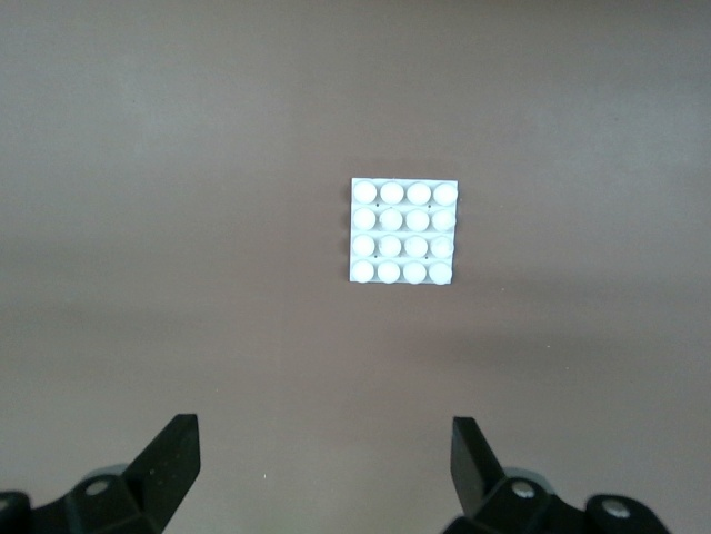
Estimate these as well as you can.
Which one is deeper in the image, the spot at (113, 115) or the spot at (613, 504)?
spot at (113, 115)
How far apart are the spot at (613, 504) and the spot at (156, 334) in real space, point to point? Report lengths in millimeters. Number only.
563
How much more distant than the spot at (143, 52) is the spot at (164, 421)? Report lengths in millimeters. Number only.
93
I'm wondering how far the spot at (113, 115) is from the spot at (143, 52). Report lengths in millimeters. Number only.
80
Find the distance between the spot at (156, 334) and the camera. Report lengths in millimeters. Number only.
559
